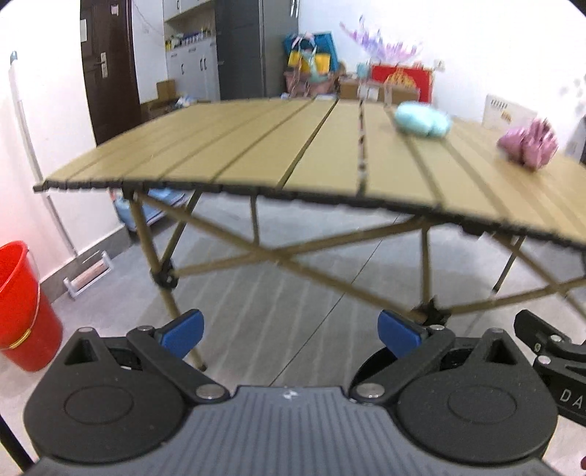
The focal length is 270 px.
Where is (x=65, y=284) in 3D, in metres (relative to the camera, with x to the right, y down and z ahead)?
(-0.801, 0.139, 0.714)

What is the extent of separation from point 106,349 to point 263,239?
93.5cm

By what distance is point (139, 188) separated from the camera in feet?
0.776

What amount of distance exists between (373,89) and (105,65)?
2867 mm

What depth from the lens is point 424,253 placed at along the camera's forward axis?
37.6cm

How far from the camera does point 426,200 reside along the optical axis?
7.13 inches

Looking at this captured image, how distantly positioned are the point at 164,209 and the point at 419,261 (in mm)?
839

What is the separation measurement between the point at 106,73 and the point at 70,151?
8.415 ft

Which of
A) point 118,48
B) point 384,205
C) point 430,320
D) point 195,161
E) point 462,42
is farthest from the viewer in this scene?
point 118,48

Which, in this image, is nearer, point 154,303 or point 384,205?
point 384,205

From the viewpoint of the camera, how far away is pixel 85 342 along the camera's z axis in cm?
7.2

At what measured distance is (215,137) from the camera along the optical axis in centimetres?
33.5

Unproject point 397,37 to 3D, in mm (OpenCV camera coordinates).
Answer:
(821, -1621, 1566)

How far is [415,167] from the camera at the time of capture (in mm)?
236

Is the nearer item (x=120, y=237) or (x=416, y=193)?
(x=416, y=193)

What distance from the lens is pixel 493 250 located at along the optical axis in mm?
913

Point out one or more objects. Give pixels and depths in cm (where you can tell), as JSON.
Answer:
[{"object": "tan slatted folding table", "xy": [256, 154], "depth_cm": 26.5}, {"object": "red bucket", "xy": [22, 308]}]

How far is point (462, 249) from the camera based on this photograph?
36.56 inches
